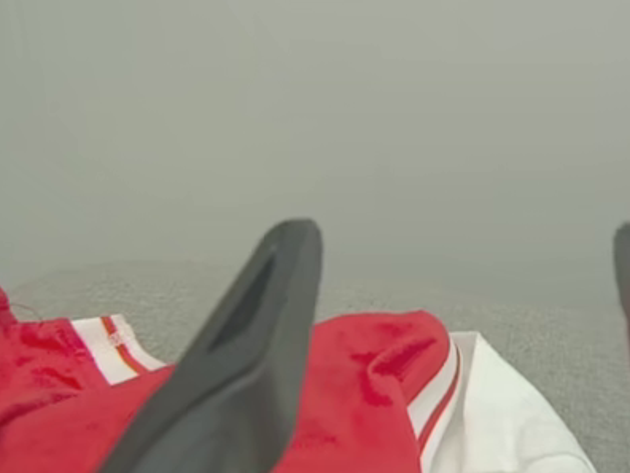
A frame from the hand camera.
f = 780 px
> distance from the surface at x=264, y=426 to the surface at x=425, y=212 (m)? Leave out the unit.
0.627
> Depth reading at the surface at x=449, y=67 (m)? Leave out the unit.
0.637
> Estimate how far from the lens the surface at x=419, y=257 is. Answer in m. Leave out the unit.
0.722
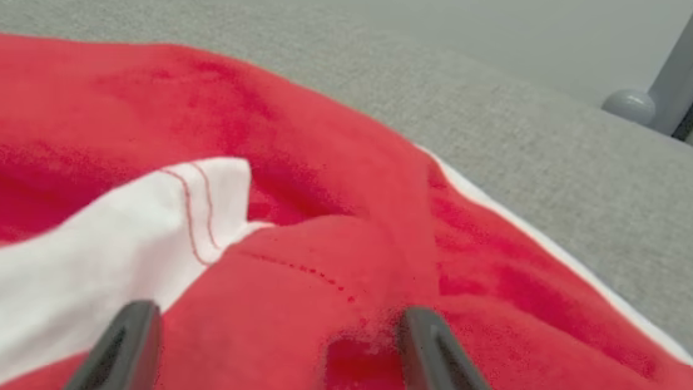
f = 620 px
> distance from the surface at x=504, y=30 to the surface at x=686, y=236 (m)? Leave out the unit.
0.363
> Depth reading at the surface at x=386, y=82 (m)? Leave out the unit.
0.264
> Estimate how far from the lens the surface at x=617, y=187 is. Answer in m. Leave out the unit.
0.235
